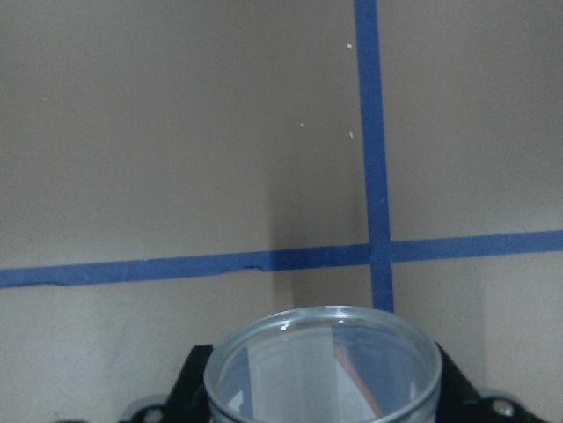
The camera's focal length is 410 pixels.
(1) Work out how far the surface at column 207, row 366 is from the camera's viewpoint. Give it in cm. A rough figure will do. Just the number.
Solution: 14
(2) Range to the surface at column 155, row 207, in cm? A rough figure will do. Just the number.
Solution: 18
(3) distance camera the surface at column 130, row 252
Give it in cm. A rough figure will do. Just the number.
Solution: 19
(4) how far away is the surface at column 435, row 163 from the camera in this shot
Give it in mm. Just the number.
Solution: 186
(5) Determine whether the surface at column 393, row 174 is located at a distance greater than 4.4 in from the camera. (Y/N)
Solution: Y.
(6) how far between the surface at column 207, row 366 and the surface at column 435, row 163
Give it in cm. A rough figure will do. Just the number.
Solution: 13
